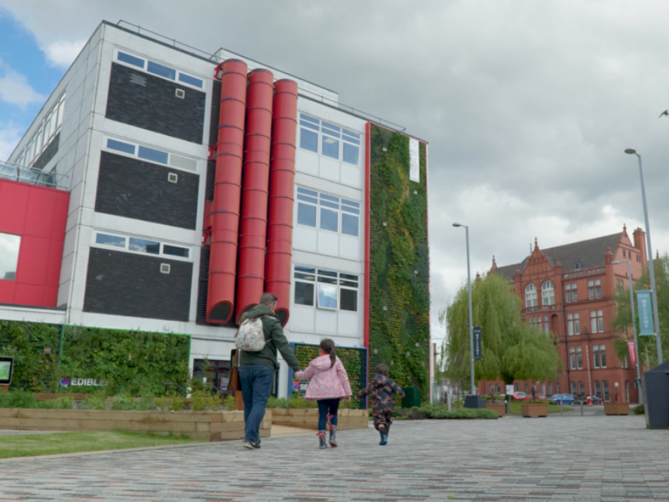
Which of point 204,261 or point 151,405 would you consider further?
point 204,261

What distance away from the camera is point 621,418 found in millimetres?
24469

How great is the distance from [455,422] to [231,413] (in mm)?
14261

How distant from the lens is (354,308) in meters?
30.2

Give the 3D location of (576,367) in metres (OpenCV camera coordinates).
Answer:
(30.22, 14.51, 76.07)

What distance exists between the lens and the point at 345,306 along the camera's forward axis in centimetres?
2987

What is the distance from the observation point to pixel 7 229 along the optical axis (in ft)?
76.7

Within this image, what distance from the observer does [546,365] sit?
133 feet

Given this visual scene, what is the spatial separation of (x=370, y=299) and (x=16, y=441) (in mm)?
22311

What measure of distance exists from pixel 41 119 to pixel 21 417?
2632 cm

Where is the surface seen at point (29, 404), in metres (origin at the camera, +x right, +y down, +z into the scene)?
(-5.81, 2.93, 12.29)

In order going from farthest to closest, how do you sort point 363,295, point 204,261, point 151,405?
point 363,295, point 204,261, point 151,405

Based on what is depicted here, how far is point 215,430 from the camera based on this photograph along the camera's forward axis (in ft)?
33.5

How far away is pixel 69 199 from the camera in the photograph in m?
24.8

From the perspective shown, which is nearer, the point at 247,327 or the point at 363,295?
the point at 247,327

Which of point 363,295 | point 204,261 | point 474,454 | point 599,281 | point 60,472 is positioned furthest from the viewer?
point 599,281

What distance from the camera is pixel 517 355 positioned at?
40059 mm

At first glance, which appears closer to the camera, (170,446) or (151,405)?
(170,446)

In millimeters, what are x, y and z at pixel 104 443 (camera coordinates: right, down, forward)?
(-3263, 2737, 9107)

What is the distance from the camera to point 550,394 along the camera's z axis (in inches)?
3044

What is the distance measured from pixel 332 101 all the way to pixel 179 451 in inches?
1109

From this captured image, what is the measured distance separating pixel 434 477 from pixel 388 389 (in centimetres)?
604

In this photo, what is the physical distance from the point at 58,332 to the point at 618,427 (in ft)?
58.8
